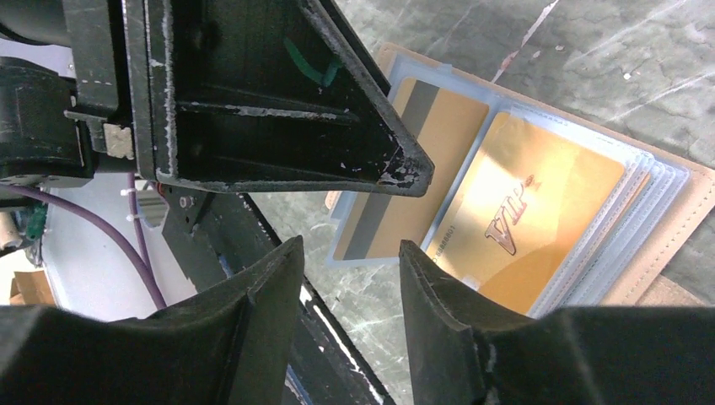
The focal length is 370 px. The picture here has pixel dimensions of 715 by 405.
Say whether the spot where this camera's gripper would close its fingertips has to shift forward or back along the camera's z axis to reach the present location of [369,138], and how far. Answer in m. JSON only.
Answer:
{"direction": "back", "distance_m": 0.037}

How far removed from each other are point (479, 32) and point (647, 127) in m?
0.083

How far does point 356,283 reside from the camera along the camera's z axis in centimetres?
23.4

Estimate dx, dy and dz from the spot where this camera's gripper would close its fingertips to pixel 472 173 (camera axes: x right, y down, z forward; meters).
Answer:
(0.055, -0.031, 0.017)

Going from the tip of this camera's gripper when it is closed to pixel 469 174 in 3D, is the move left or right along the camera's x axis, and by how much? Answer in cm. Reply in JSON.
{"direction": "right", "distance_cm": 5.4}

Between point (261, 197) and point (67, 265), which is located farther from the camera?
point (67, 265)

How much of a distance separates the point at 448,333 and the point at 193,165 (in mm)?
83

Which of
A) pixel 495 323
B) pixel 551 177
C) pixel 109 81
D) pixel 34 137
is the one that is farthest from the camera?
pixel 34 137

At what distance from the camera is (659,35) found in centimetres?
13.5

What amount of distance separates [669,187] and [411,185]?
0.089 m

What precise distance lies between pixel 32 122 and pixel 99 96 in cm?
23.6

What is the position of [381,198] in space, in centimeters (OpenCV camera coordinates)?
(0.7, -0.1, 15.6)

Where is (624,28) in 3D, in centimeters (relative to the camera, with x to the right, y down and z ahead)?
(10.1, -6.7, 14.1)

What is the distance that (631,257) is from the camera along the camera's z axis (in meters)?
0.138

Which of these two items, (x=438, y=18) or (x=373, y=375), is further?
(x=373, y=375)

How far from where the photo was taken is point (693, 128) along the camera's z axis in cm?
13.1

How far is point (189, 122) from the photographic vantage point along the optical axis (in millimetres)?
99

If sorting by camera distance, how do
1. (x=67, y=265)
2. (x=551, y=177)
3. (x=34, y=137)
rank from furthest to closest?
(x=67, y=265) → (x=34, y=137) → (x=551, y=177)

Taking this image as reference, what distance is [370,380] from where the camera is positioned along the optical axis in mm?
233

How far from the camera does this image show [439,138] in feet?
0.517

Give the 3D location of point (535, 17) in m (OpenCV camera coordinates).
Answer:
(0.075, -0.081, 0.159)

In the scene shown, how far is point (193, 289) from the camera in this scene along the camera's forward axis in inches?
14.05

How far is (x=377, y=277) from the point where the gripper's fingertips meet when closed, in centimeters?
8.0

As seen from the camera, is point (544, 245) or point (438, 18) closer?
point (544, 245)

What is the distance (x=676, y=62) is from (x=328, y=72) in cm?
12.9

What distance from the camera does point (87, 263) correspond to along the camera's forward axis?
0.562m
